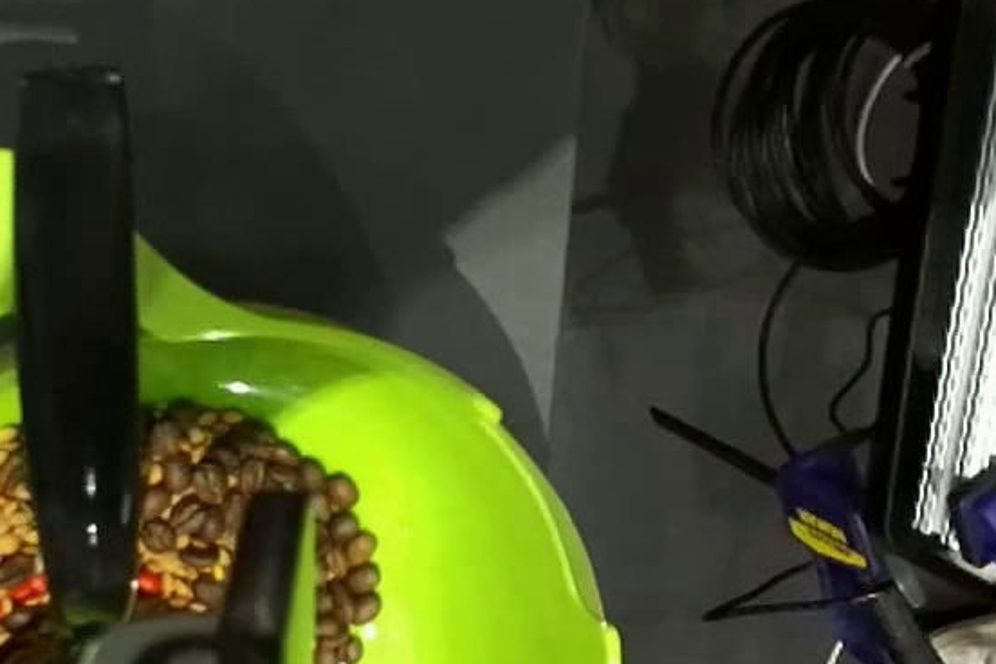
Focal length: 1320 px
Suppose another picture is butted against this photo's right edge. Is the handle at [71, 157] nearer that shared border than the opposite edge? No
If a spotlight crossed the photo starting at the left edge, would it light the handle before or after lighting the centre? Before
